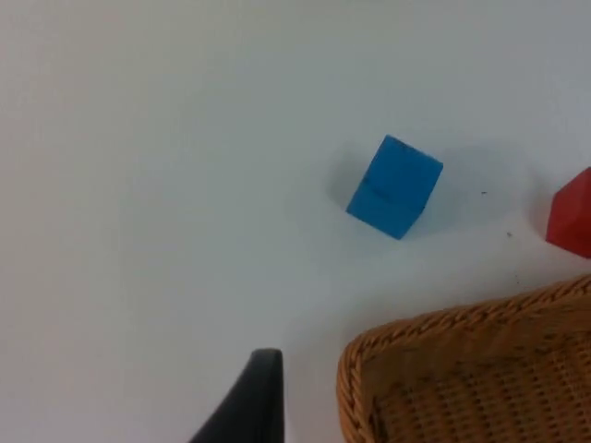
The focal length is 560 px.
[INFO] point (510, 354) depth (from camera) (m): 0.40
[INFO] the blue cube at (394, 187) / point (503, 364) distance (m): 0.15
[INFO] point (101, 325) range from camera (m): 0.38
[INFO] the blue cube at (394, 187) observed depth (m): 0.41
